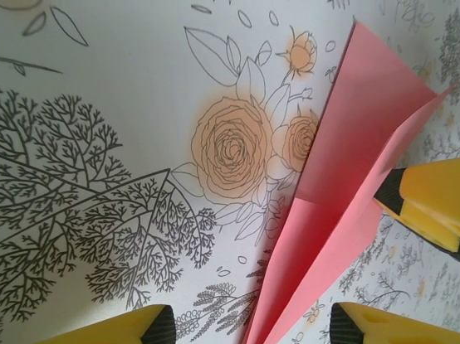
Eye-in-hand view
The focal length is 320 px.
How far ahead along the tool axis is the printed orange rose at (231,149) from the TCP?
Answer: 51 millimetres
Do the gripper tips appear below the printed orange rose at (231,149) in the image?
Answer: yes
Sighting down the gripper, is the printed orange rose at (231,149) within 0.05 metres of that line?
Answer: yes
